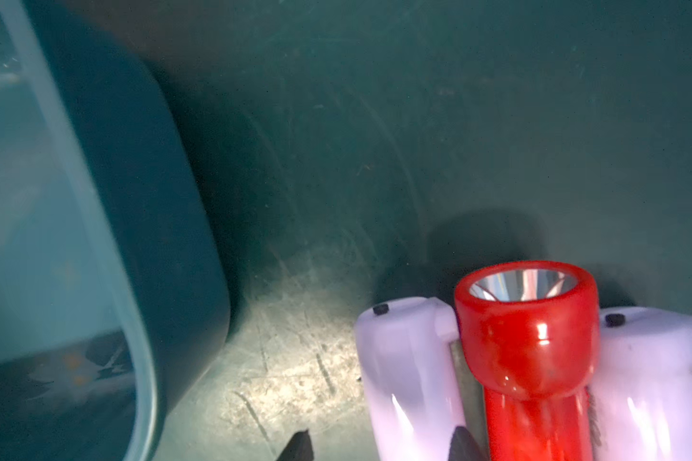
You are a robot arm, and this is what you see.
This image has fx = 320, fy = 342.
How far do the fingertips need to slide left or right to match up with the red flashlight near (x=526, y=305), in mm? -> 48 mm right.
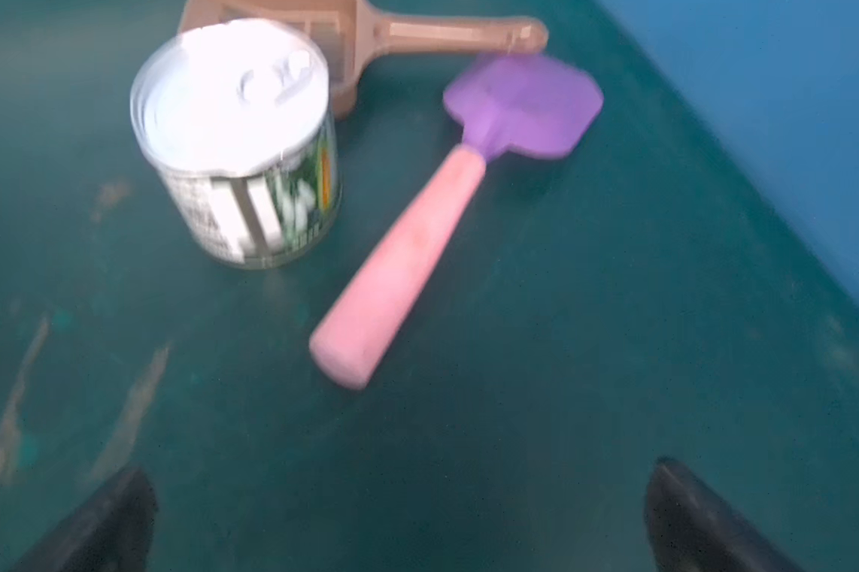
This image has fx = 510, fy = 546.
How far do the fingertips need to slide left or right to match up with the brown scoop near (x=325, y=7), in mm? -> 36 mm left.
